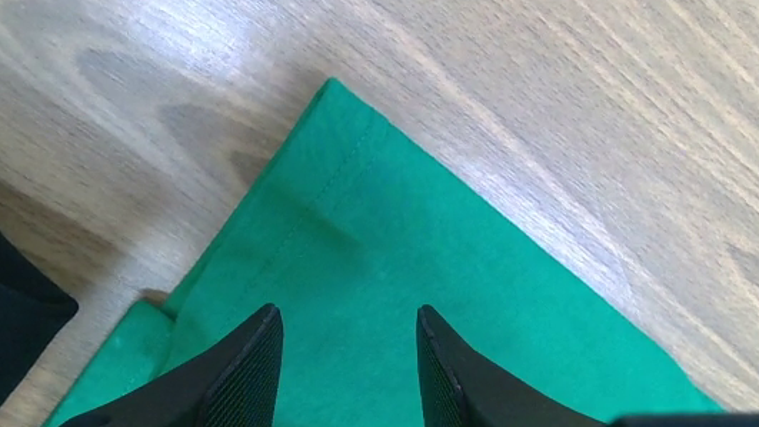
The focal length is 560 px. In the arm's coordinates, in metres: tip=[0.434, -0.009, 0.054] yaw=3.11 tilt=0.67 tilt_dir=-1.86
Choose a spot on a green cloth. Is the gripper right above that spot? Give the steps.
Green cloth: at (355, 233)
Going straight down, the gripper lands at: (329, 282)
Error right in the picture ≈ 0.008 m
Error up in the picture ≈ 0.015 m
Picture right, in the arm's axes = (cos(yaw), sin(yaw)) = (cos(3.11), sin(3.11)) = (-1.000, 0.032)
Picture up, in the arm's axes = (-sin(yaw), cos(yaw)) = (-0.032, -1.000)
Move = error right × picture right + error up × picture up = 0.008 × (-1.000, 0.032) + 0.015 × (-0.032, -1.000) = (-0.008, -0.015) m
Target = tip + move = (0.434, -0.009) + (-0.008, -0.015) = (0.426, -0.024) m
Length of the move = √((-0.008)² + (-0.015)²) = 0.017 m
Lined up (within 0.02 m)? 0.017 < 0.02, so yes
